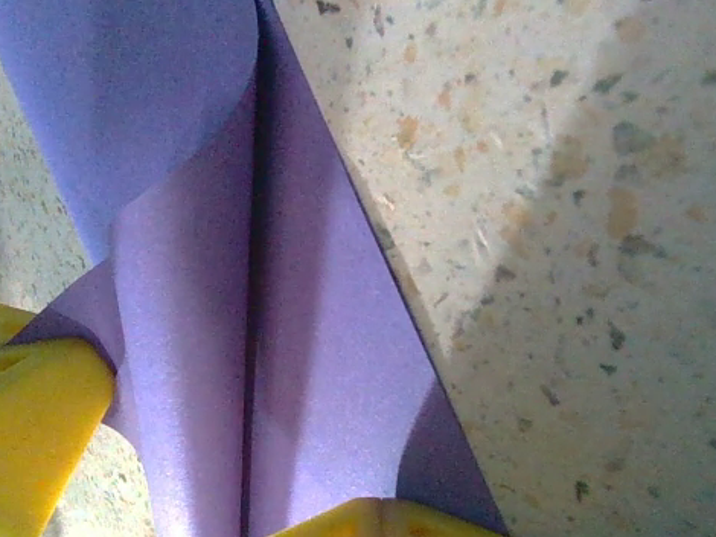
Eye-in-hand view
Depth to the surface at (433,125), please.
0.067 m.
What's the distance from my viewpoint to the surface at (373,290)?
0.080 m.
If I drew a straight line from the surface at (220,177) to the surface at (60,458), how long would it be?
0.067 m.
